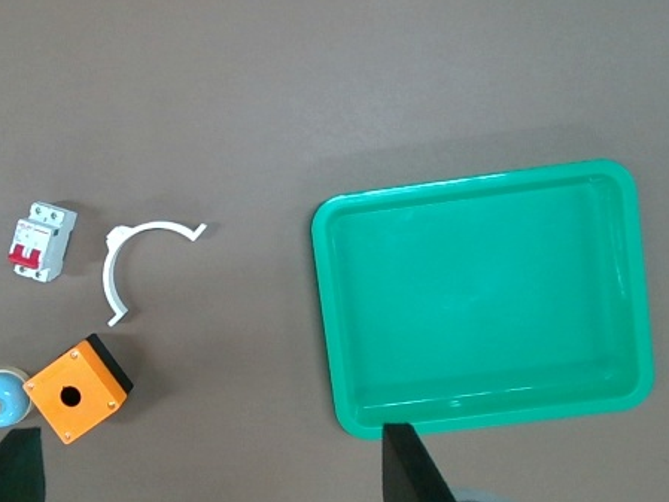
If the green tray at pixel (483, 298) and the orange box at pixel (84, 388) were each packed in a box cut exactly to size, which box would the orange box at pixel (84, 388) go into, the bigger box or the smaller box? the smaller box
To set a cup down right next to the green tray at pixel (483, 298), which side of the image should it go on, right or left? right
